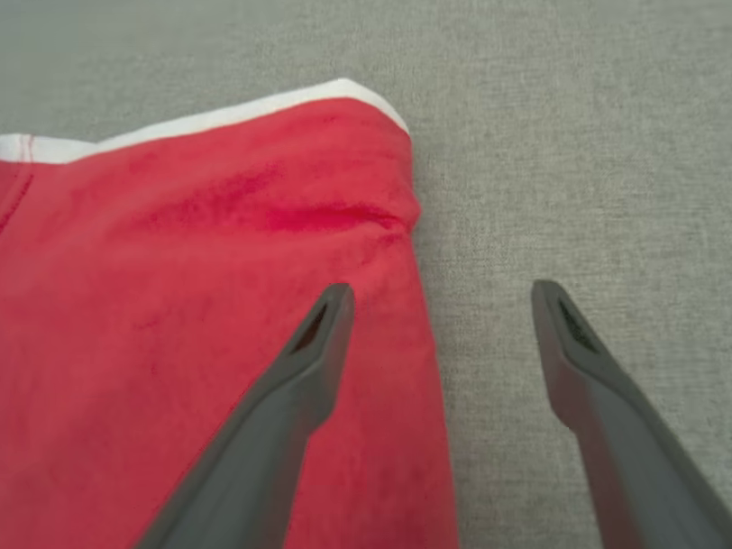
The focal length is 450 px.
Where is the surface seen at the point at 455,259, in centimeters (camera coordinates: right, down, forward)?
(3.0, -0.5, 14.8)

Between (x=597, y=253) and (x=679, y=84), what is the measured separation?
79 mm

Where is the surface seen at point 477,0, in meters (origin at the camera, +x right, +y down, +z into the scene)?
(0.051, -0.126, 0.194)

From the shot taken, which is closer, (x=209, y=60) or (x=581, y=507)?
(x=581, y=507)

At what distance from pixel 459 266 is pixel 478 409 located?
46 mm

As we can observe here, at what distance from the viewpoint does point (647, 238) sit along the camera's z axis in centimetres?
13.5

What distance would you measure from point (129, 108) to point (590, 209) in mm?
203

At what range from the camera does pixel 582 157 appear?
0.15 meters

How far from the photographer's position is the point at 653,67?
15.6 centimetres

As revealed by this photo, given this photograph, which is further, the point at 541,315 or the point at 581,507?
the point at 581,507

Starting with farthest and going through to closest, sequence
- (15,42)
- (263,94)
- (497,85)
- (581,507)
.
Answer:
(15,42) > (263,94) > (497,85) > (581,507)

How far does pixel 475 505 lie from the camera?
12.4 centimetres

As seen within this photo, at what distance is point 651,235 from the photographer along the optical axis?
0.13 metres

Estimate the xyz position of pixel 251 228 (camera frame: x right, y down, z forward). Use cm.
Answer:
(-3.8, -1.6, 15.4)

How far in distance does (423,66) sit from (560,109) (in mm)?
60

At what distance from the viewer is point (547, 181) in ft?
0.49

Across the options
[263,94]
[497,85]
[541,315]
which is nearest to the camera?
[541,315]

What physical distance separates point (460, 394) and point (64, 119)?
0.22 meters

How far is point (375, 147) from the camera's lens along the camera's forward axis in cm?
14.7

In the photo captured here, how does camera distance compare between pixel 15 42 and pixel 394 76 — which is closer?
pixel 394 76

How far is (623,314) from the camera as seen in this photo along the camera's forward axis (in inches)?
5.08

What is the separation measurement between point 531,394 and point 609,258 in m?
0.05

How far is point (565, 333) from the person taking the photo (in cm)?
8.4
